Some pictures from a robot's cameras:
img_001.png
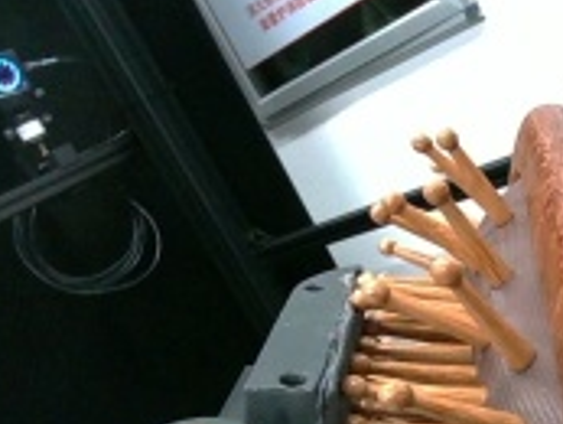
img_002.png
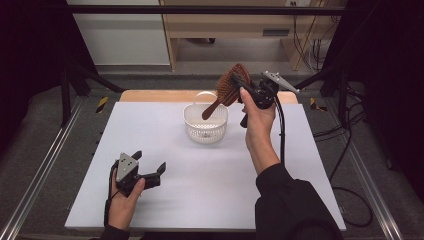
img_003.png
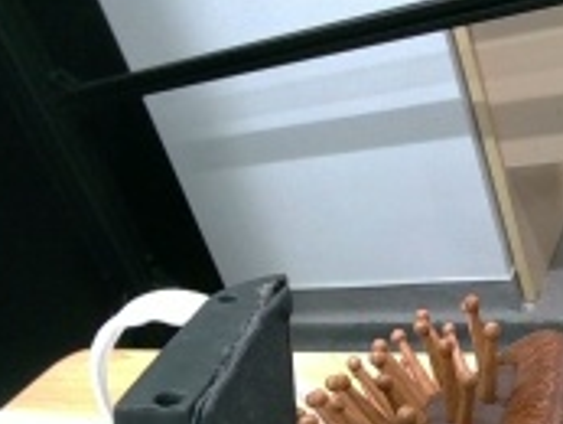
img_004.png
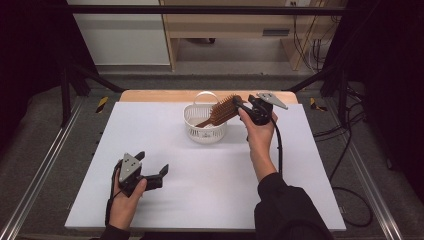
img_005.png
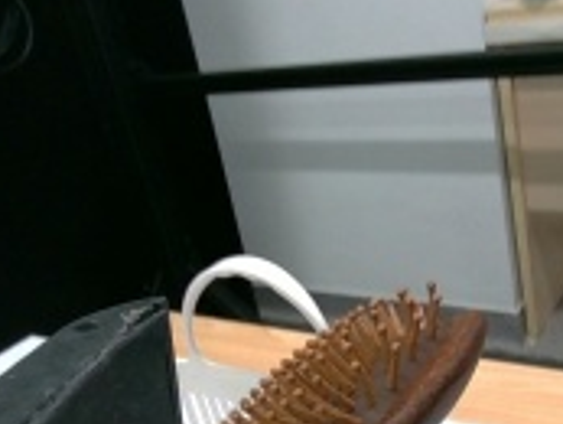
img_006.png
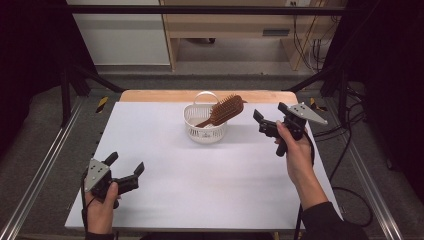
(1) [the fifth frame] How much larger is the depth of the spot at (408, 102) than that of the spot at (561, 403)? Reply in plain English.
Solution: Around 1.1 m deeper.
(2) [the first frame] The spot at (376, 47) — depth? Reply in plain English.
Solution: 1.4 m, roughly.
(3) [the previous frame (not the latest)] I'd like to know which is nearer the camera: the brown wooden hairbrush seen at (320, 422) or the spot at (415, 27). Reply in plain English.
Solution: It's the brown wooden hairbrush seen at (320, 422).
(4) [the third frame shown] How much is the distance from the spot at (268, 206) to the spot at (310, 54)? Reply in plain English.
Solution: About 0.7 m.
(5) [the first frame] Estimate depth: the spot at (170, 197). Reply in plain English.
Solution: Somewhere near 1.6 m.
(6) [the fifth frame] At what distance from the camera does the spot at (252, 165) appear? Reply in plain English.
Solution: It's 1.9 m away.
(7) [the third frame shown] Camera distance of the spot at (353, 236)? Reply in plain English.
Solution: Approximately 1.6 m.
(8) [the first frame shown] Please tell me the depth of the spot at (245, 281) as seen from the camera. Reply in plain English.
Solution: The depth is 1.6 m.
